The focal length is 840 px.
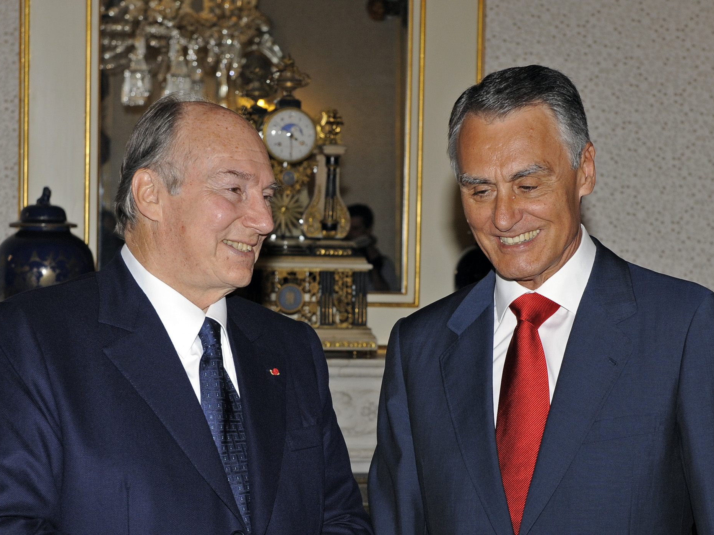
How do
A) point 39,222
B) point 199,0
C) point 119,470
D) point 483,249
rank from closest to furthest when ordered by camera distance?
1. point 119,470
2. point 483,249
3. point 39,222
4. point 199,0

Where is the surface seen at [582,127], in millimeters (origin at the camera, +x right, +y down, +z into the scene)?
(450, -279, 1677)

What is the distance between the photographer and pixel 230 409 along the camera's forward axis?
5.19 feet

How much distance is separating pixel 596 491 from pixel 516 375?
0.26 metres

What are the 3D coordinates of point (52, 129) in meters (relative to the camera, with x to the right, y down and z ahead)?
(-1.38, -0.63, 3.81)

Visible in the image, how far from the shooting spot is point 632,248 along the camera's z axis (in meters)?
4.15

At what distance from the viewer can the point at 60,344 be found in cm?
151

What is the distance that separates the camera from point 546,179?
161cm

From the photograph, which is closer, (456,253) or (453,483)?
(453,483)

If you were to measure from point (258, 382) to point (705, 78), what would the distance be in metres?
3.33

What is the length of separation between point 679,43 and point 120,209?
331 centimetres

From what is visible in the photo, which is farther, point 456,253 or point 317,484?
point 456,253

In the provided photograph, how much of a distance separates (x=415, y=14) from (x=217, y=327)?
9.14 feet

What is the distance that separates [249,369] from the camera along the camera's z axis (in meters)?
1.67

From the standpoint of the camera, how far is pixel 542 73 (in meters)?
1.65

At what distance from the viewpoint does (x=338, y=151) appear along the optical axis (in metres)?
3.69

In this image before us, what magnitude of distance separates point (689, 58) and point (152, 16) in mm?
2591

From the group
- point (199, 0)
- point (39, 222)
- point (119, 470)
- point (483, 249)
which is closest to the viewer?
point (119, 470)

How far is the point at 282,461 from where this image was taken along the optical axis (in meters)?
1.64

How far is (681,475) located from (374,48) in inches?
116

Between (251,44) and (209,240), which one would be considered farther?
(251,44)

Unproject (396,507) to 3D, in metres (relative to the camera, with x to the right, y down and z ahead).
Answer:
(0.08, 0.50, 1.75)

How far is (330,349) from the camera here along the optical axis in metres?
3.56
